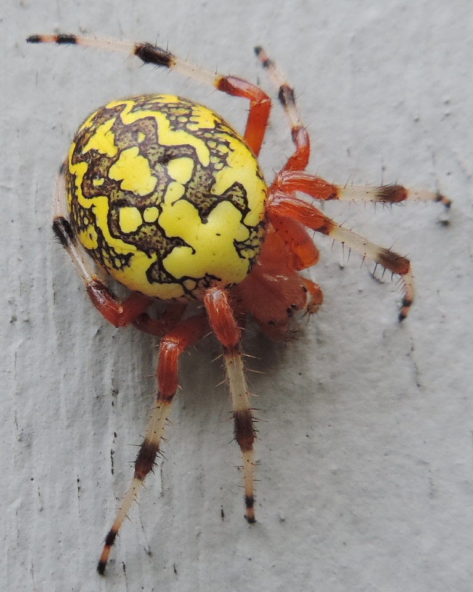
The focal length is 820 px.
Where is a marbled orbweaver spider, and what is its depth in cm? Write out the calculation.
Position in the image: (201, 230)
Edges: (161, 49), (253, 519)
Span in the image = √((253 - 161)² + (519 - 49)²) = 479 px
Physical span ≈ 2.6 cm
Distance from the camera = focal length × physical span / span in the image = 820 × 2.6 / 479 = 4.5 cm
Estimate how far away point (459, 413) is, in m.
0.049
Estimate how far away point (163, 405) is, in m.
0.045
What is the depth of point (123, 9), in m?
0.055
